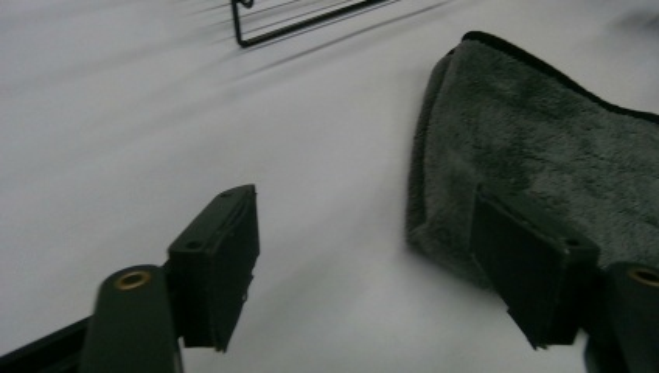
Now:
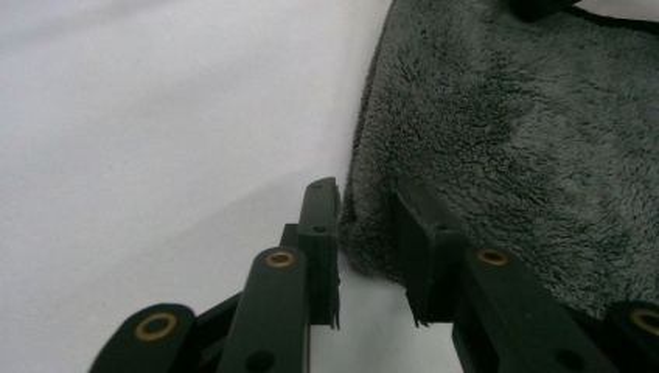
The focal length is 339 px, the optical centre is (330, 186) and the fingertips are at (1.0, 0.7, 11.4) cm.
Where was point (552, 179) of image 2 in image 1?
[567, 215]
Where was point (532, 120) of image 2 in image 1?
[544, 176]
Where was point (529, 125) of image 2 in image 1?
[542, 179]
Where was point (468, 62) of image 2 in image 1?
[496, 132]
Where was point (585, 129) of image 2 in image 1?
[590, 186]
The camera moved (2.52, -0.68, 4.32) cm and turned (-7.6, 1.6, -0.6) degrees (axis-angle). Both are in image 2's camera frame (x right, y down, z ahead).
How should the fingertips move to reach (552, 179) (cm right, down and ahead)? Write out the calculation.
Same point in image 1: (567, 215)
Lens distortion: small
Corrected for the turn = (567, 215) rotated by (7.6, -1.6, 0.6) degrees = (552, 172)
Disparity in y = 172 - 179 = -7 px, too small to triangulate
Depth ≈ 11.6 cm
Right of the camera = (x - centre x) * depth / focal length = (552 - 330) * 11.6 / 339 = 7.6 cm
Down from the camera = (y - centre y) * depth / focal length = (179 - 186) * 11.6 / 339 = -0.2 cm
From the fingertips = (right, down, depth) - fingertips = (7.6, -0.2, 11.6) - (1.0, 0.7, 11.4) = (6.6, -0.9, 0.2) cm
Is that point where the fingertips would close? no
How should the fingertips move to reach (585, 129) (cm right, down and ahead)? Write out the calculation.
Same point in image 1: (590, 186)
Lens distortion: too large to triangulate
Depth ≈ 13.2 cm
Right of the camera ≈ 10.1 cm
Down from the camera ≈ -2.3 cm
From the fingertips = (right, down, depth) - fingertips = (10.1, -2.3, 13.2) - (1.0, 0.7, 11.4) = (9.1, -3.0, 1.8) cm
Is that point where the fingertips would close? no
